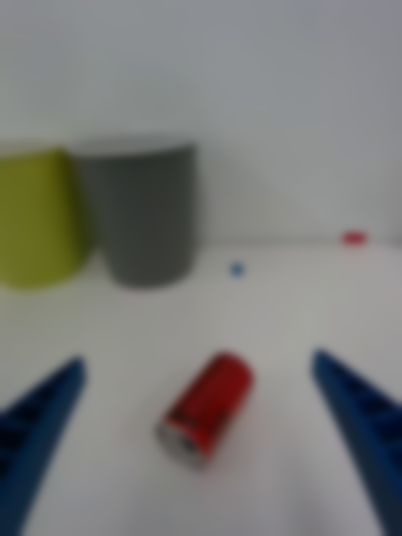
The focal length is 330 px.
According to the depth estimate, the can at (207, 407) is 12 inches from the camera.
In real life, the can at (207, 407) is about 4 inches long.
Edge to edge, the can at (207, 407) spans 2 inches.
